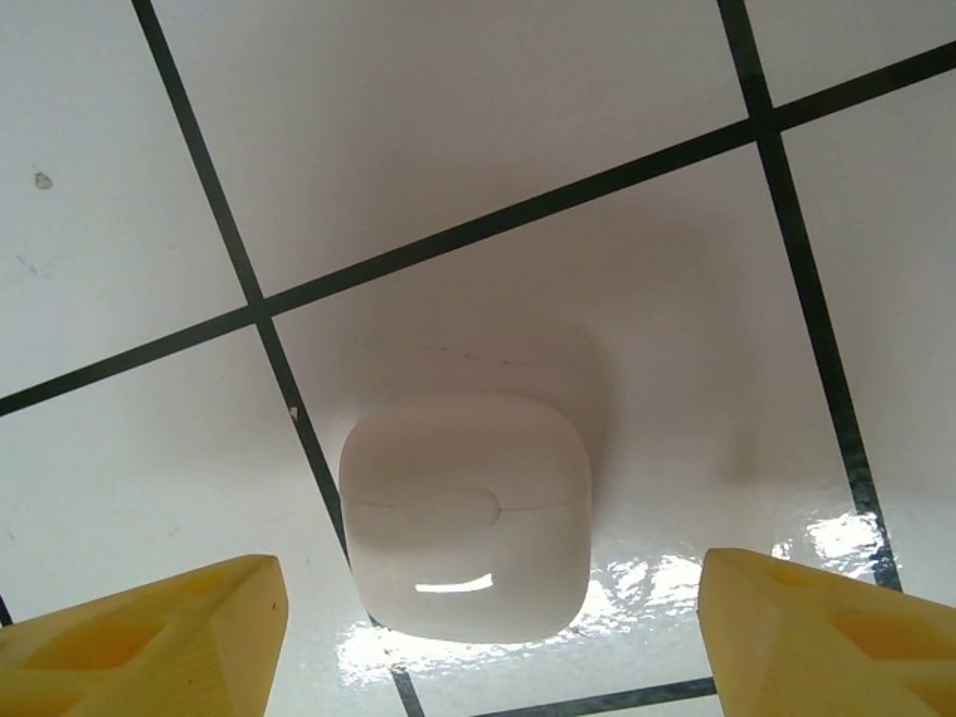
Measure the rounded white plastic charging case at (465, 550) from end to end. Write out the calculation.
Actual span ~ 4.6 cm
Edges: (465, 395), (465, 641)
Span in pixels = 641 - 395 = 246 px
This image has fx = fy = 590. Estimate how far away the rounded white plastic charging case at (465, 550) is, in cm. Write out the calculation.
Depth = focal length * actual span / span in pixels = 590 * 4.6 / 246 = 11.0 cm
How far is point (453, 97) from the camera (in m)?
0.106
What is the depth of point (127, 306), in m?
0.127
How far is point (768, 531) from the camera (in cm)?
11.0
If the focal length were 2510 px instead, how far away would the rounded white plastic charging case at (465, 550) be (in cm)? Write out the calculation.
Depth = focal length * actual span / span in pixels = 2510 * 4.6 / 246 = 46.9 cm
